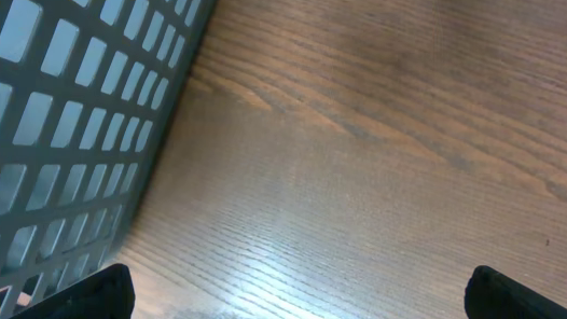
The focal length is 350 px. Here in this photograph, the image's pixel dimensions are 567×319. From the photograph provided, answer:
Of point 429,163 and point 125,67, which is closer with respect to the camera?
point 125,67

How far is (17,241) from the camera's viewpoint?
19.3 centimetres

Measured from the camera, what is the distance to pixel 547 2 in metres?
0.29

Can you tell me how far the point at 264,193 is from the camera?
0.32m

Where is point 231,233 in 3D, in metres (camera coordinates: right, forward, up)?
(-0.048, 0.326, -0.068)

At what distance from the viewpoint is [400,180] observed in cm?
30.2

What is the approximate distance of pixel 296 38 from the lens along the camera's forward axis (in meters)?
0.33

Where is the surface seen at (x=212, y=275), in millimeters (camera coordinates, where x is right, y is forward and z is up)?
(-66, 327, -108)

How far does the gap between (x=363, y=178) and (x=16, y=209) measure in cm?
24.3

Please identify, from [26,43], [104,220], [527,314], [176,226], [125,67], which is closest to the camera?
[527,314]

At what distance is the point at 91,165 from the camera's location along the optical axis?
0.23m

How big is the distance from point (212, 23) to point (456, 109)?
0.783 ft

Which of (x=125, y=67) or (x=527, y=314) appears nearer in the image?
(x=527, y=314)

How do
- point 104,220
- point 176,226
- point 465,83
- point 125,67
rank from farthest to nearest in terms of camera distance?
point 176,226 > point 465,83 > point 104,220 > point 125,67

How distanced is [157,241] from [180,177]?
6.6 cm

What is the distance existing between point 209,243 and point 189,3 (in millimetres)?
207

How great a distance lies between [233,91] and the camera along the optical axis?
0.33m

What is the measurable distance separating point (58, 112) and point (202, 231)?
177 millimetres

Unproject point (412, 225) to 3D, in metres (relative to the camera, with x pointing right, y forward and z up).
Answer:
(0.112, 0.299, -0.058)

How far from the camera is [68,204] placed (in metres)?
0.22

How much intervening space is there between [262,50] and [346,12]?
8.4cm

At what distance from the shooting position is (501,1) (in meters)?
0.29

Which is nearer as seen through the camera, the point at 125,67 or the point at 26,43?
the point at 26,43
